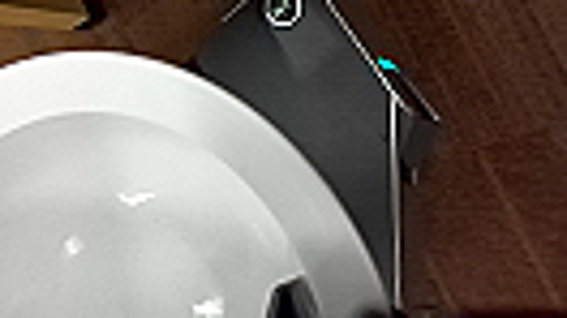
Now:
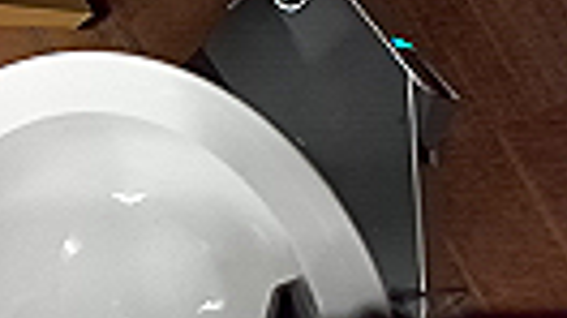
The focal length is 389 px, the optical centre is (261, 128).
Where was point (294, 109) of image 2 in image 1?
[280, 123]
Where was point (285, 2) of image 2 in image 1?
[277, 18]
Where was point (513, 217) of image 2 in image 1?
[491, 237]
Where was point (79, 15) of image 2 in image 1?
[75, 17]
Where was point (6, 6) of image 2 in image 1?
[3, 6]
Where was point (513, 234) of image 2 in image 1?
[490, 254]
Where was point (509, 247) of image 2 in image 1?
[486, 266]
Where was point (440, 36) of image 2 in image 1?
[427, 58]
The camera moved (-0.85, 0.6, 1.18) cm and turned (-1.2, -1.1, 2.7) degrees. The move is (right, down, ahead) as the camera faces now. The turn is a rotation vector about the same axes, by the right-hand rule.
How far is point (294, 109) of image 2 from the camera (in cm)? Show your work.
In image 1: (280, 123)
Lens distortion: small
Without the rotation = (280, 123) rotated by (1.2, 1.1, -2.7) degrees = (287, 114)
Shift in x = 287 - 294 = -7 px, too small to triangulate
Estimated depth: about 56.0 cm
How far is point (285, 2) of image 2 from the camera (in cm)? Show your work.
In image 1: (277, 18)
Lens distortion: small
Without the rotation = (277, 18) rotated by (1.2, 1.1, -2.7) degrees = (279, 8)
Shift in x = 279 - 285 = -6 px, too small to triangulate
Estimated depth: about 53.9 cm
